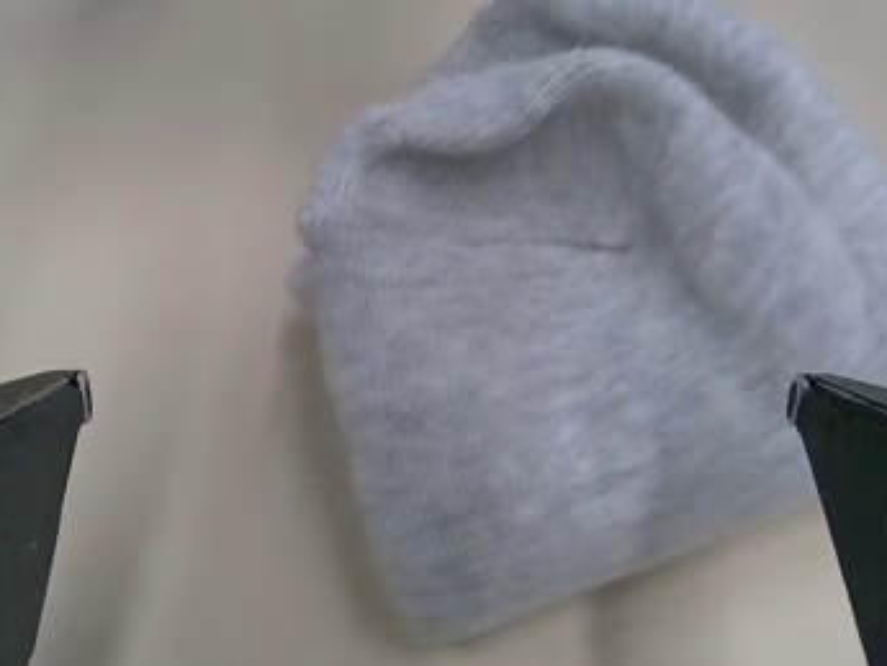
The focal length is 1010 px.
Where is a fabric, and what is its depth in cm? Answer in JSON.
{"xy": [582, 255], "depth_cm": 15.4}
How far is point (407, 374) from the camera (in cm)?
15.0
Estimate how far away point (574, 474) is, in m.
0.144
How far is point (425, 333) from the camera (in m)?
0.152
